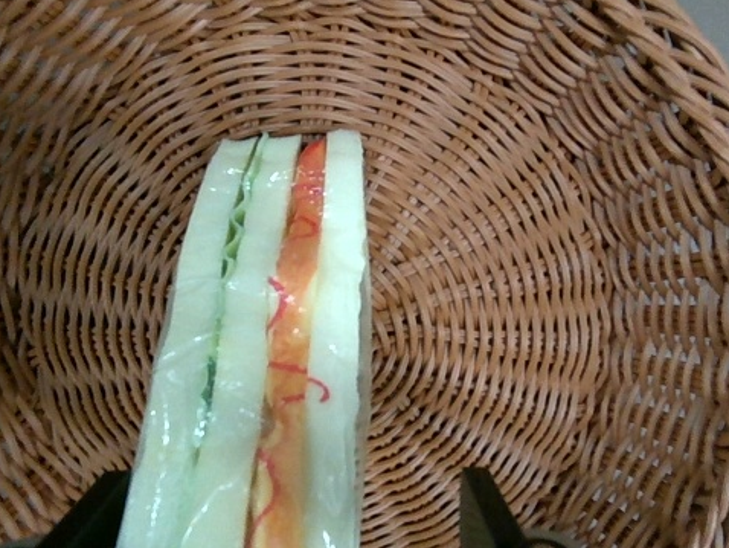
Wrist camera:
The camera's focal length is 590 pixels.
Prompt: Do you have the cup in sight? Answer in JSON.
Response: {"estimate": false}

Prompt: Give a pixel on the round reddish-brown basket, and its distance along the optical axis in centimetres. Answer in JSON.
Response: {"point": [571, 197], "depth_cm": 21}

Prompt: Estimate the camera's range to pixel (182, 57). (in centimetres) No need to be exact. Answer in JSON.
Response: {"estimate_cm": 20}

Prompt: Determine the distance from the sandwich at (267, 396) to pixel (510, 240). (in centimetres) No need to be exact. Answer in JSON.
Response: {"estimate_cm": 11}

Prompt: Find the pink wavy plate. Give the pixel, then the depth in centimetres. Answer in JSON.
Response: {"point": null, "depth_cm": null}

Prompt: What distance separates pixel (125, 371) from the camera? (in centimetres) No need to be exact. Answer in JSON.
Response: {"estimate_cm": 22}

